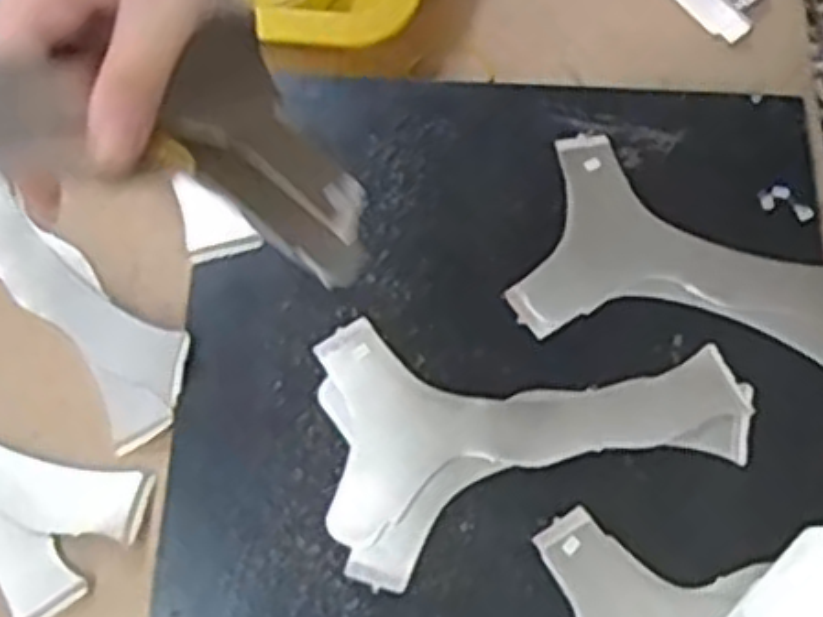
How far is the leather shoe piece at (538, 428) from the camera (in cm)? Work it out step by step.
Edges: (318, 404), (748, 437)
Real size ≈ 19.6 cm
Size in the image = √((748 - 318)² + (437 - 404)²) = 431 px
Focal length ≈ 1120 px
Depth = focal length · real size / size in the image = 1120 · 19.6 / 431 = 50.9 cm
